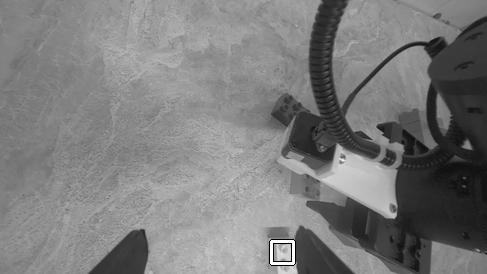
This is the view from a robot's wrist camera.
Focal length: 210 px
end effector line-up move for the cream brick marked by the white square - Right 6.6 centimetres / down 13.3 centimetres.
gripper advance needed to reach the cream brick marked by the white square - 7.6 centimetres.
